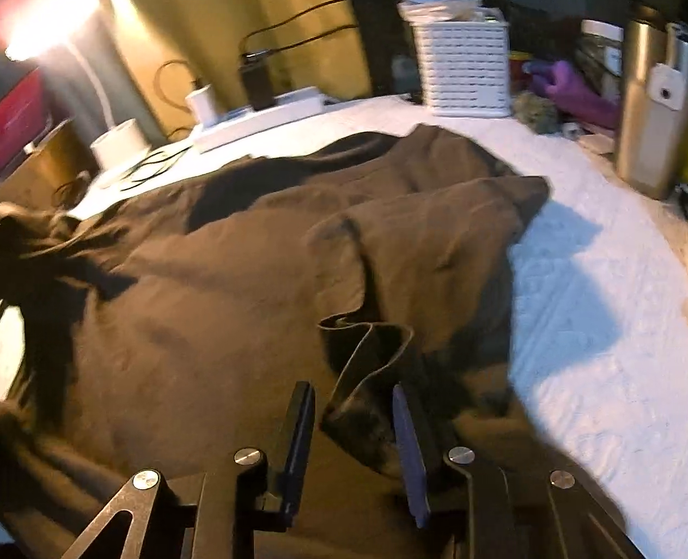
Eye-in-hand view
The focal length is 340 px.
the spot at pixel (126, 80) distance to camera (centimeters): 39.1
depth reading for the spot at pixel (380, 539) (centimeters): 10.1
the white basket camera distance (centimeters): 29.1
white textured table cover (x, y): (585, 327)
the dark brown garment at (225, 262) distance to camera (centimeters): 22.9
